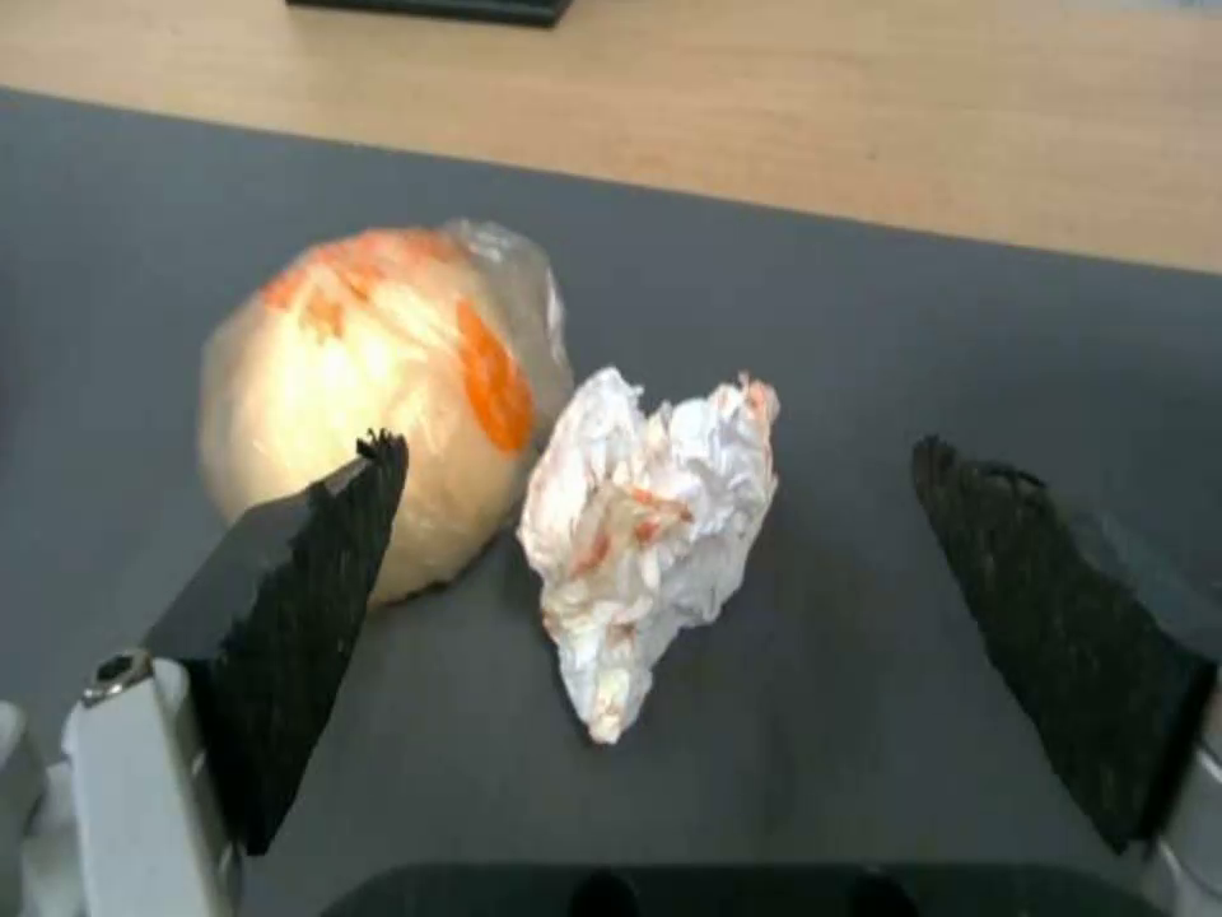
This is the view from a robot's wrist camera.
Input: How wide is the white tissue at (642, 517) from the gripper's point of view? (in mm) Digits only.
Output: 59
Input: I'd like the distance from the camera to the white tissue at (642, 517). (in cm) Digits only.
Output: 12.9
